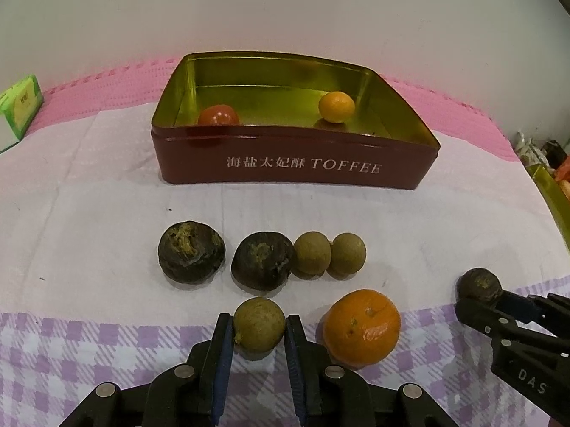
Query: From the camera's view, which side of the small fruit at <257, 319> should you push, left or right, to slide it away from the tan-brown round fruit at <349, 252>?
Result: right
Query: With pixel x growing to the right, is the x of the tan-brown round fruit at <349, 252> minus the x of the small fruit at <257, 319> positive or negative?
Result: positive
